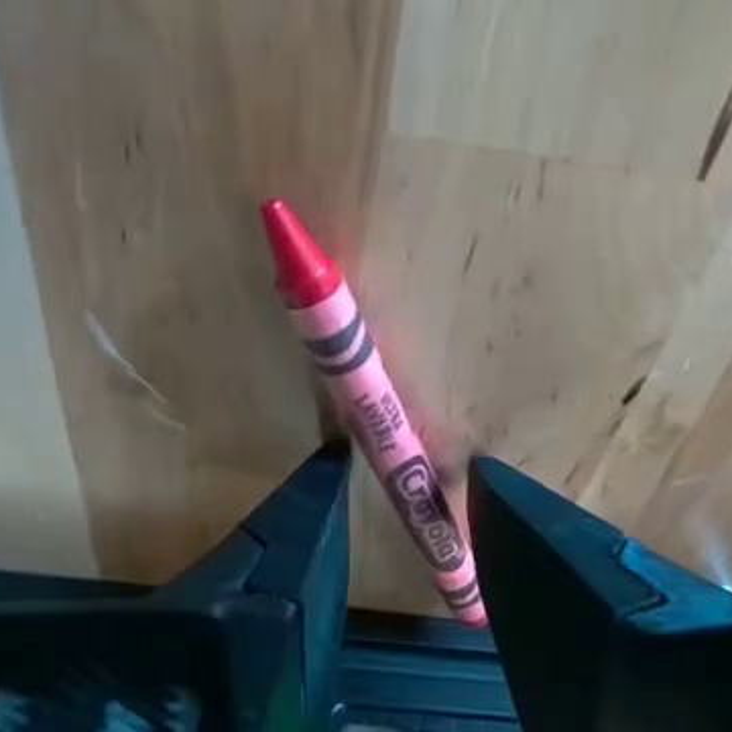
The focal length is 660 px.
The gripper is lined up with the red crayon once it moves 1.1 cm left and 2.1 cm up.
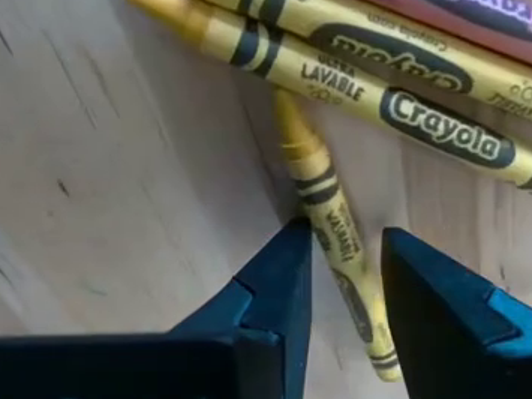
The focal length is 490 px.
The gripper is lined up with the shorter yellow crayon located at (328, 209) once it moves 0.7 cm left and 1.1 cm up.
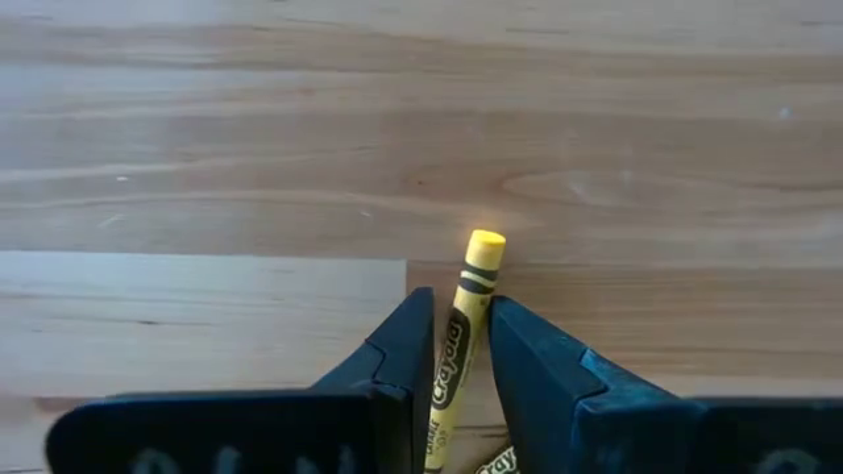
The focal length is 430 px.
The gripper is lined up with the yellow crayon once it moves 0.2 cm left and 0.4 cm down.
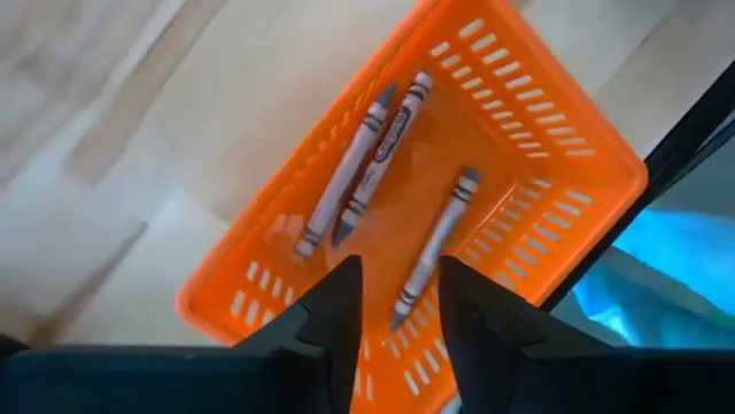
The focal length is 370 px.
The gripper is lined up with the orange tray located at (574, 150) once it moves 7.6 cm right and 2.6 cm up.
